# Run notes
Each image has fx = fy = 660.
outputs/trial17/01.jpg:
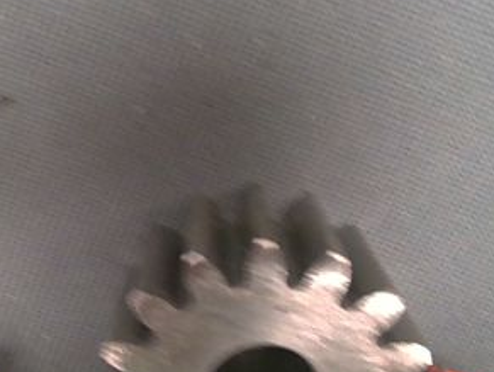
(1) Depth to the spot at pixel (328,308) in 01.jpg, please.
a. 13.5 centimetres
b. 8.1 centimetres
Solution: b
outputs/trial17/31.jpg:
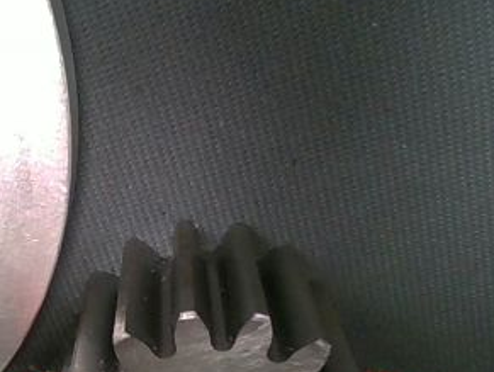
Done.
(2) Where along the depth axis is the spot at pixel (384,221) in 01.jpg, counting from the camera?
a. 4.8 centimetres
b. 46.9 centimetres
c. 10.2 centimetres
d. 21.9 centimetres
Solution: c
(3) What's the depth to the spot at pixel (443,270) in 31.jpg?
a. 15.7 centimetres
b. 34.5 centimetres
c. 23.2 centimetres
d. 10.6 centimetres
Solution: d
